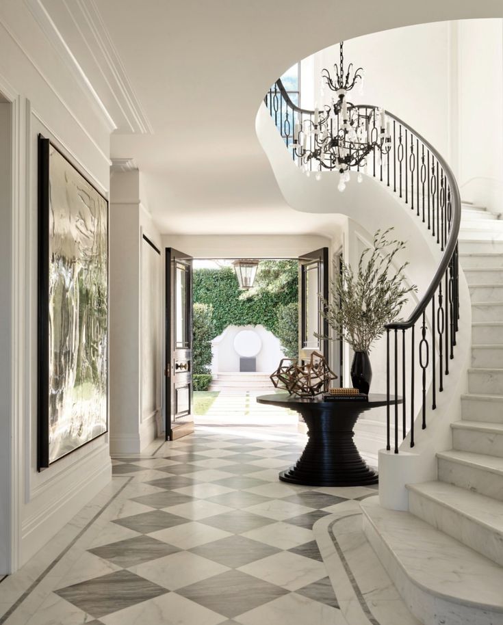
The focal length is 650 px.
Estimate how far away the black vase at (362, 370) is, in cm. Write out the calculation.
Edges: (364, 351), (359, 392)
Actual span ~ 36.2 cm
Apparent span = sqrt((364 - 359)**2 + (392 - 351)**2) = 41 px
Distance from the camera = focal length * actual span / apparent span = 650 * 36.2 / 41 = 573.9 cm
